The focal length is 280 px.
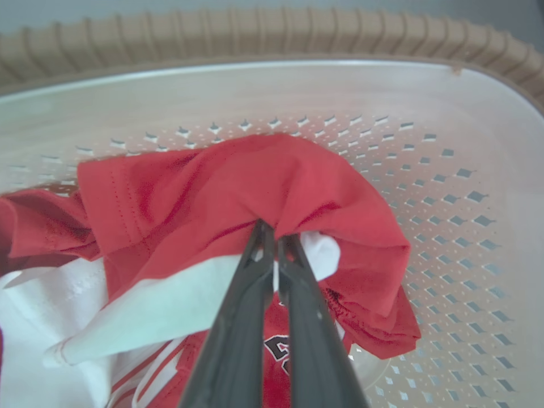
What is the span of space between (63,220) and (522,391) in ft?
0.783

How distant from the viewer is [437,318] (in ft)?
0.544

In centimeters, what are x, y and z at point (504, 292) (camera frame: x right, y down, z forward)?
(11.5, 4.4, 12.9)

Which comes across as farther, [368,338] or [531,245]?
[368,338]

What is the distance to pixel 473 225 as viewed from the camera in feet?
0.448

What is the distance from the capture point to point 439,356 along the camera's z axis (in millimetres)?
165

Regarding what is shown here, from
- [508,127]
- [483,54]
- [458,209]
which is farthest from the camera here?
[458,209]

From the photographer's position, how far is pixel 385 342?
0.173m

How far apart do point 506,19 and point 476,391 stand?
324mm

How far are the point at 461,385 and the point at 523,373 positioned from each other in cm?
3.8

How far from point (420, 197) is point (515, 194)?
0.044 meters

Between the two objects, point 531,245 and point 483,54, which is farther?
point 531,245

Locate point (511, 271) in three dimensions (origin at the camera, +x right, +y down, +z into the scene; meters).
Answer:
(0.114, 0.032, 0.125)

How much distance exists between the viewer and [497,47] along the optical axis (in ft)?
0.259

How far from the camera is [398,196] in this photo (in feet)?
0.544

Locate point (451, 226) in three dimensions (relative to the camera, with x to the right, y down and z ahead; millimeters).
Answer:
(97, 12, 147)

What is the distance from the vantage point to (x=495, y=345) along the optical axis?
0.443 feet

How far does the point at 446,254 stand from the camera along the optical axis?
0.153m

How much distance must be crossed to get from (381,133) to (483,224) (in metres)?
0.069

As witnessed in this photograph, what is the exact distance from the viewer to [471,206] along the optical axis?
134 mm

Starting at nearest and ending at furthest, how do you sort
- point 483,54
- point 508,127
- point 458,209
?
1. point 483,54
2. point 508,127
3. point 458,209

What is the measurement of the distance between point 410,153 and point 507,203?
0.156ft

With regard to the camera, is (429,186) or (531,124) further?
(429,186)
